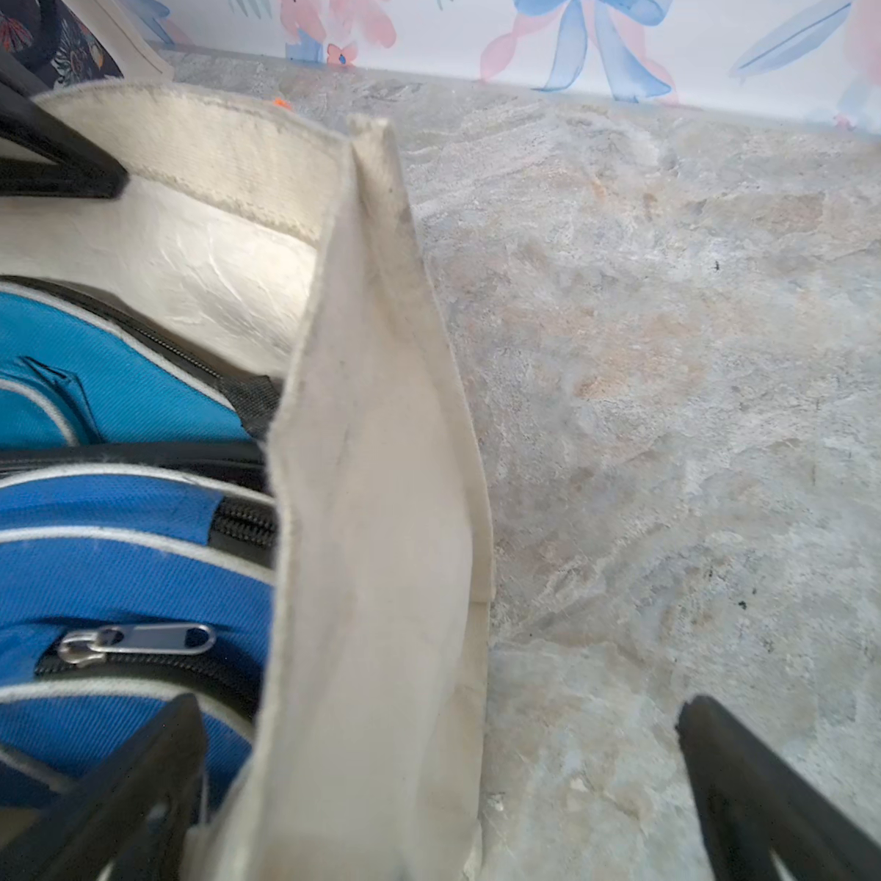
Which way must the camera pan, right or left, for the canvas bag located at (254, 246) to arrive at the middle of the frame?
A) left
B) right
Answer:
A)
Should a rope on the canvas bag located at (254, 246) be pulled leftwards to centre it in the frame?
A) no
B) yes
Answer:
A)
